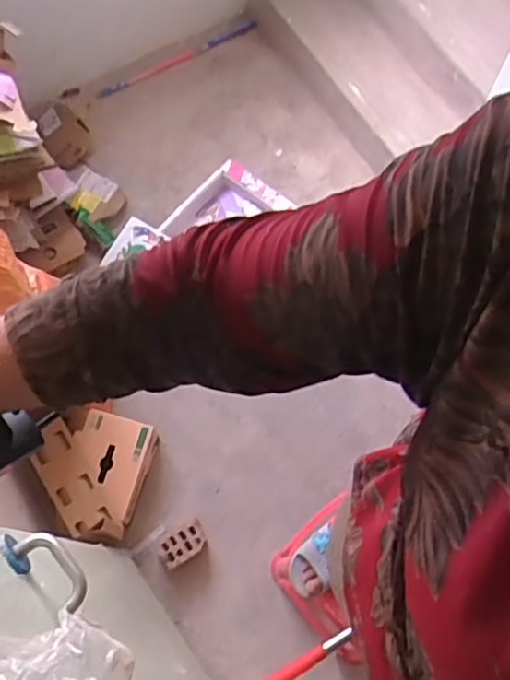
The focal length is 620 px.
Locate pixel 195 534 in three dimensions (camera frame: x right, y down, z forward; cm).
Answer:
(-16.8, 55.5, 173.2)

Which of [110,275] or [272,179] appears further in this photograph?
[272,179]

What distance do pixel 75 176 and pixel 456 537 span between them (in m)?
2.33

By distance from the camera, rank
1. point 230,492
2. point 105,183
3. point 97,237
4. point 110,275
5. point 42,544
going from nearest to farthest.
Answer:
point 110,275 → point 42,544 → point 230,492 → point 97,237 → point 105,183

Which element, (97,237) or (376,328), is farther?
(97,237)

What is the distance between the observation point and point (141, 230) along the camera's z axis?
87.01 inches

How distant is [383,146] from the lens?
2.43m

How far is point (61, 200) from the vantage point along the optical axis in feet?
7.39

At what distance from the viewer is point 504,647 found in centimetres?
22.3

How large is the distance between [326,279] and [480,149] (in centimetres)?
8.5

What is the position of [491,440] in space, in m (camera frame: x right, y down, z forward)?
(0.087, 0.037, 0.227)

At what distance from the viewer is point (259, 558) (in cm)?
185.8

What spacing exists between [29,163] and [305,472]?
4.274 ft

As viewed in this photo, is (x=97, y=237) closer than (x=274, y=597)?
No

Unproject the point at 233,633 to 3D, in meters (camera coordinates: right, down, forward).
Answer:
(-0.060, 0.827, 1.703)

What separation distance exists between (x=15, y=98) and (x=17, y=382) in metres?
1.69

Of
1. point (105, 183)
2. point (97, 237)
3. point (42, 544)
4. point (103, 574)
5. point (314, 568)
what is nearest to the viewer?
point (42, 544)

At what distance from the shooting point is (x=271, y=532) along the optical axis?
6.268 ft

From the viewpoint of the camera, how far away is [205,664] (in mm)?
1621

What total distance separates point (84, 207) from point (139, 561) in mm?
1329

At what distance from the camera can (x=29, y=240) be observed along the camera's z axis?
193.5 cm

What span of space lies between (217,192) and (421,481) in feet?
7.25

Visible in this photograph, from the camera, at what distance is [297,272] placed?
0.29 m
